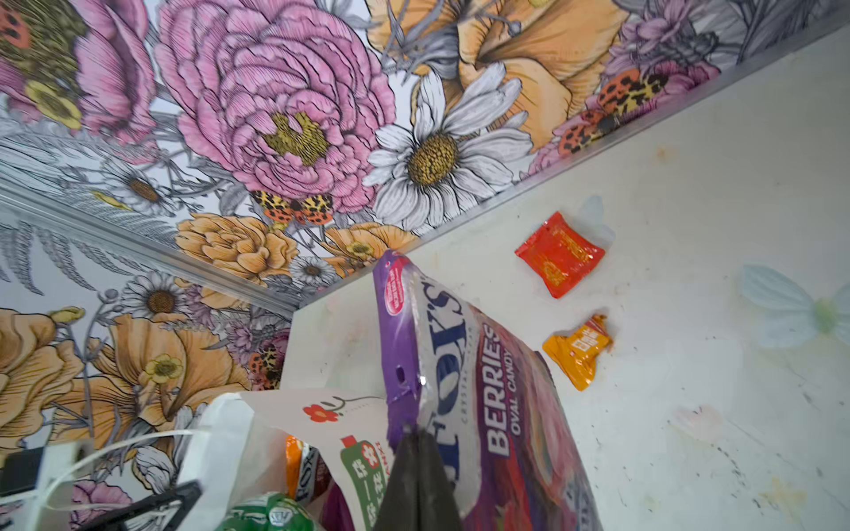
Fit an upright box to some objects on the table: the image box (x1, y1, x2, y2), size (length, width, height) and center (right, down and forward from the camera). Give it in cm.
1. orange wrapped candy: [543, 315, 613, 391], [7.7, 6.6, 2.2], [19.8, 9.6, 37.4] cm
2. orange wrapped candy: [515, 212, 605, 298], [8.8, 8.1, 2.4], [19.6, -1.2, 44.2] cm

